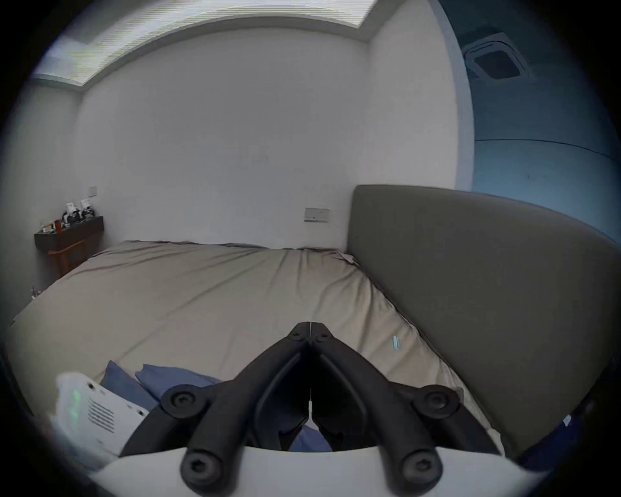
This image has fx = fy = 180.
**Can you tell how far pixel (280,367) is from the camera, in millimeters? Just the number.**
68

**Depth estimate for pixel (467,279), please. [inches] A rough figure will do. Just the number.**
15

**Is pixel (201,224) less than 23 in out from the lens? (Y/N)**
N

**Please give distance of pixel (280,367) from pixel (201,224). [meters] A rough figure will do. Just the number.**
1.38

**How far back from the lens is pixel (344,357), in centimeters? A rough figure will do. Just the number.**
7

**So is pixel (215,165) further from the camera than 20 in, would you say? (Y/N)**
Y

